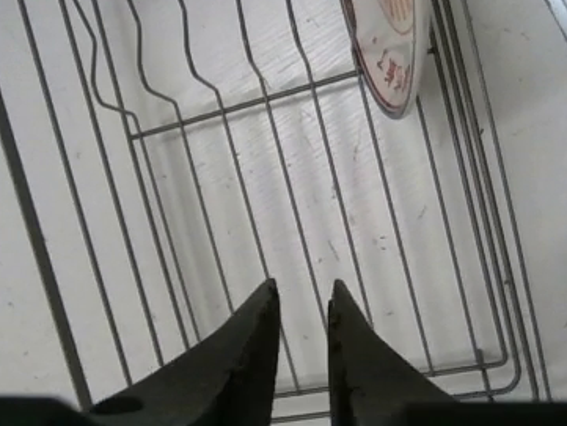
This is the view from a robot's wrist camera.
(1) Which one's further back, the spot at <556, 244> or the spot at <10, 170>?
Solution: spot at <10, 170>
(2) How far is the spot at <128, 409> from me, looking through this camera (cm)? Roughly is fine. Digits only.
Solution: 7
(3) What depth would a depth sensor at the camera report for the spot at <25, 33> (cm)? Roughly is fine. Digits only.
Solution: 47
